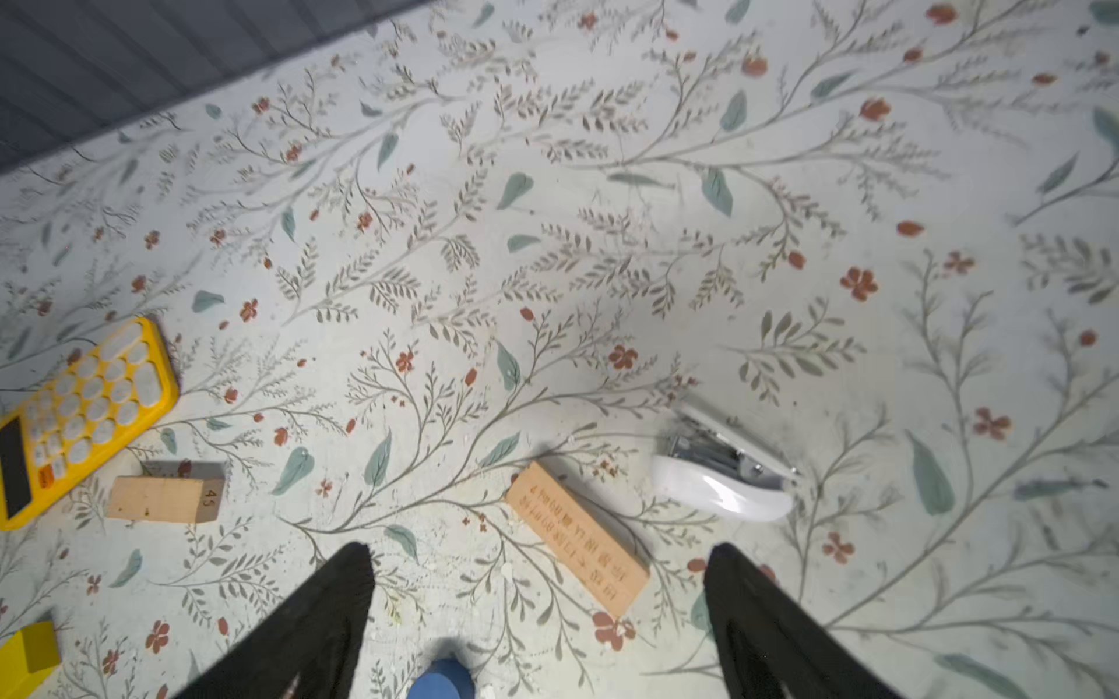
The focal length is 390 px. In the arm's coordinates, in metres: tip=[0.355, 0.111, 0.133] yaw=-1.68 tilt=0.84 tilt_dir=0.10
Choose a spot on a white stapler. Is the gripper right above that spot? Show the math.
White stapler: pixel (721, 479)
Going straight down, the gripper lands at: (585, 528)
Gap right in the picture: about 0.063 m
Gap up in the picture: about 0.021 m
Picture right, in the arm's axes = (cos(yaw), sin(yaw)) = (cos(-1.68), sin(-1.68)) = (-0.109, -0.994)
Picture up, in the arm's axes = (-sin(yaw), cos(yaw)) = (0.994, -0.109)
Move = gap right * picture right + gap up * picture up = 0.063 * (-0.109, -0.994) + 0.021 * (0.994, -0.109) = (0.014, -0.065) m
New position = tip + move = (0.355, 0.111) + (0.014, -0.065) = (0.369, 0.046) m
Length of the move = sqrt(0.014^2 + (-0.065)^2) = 0.066 m
Lined up (within 0.02 m)? 0.066 >= 0.02, so no
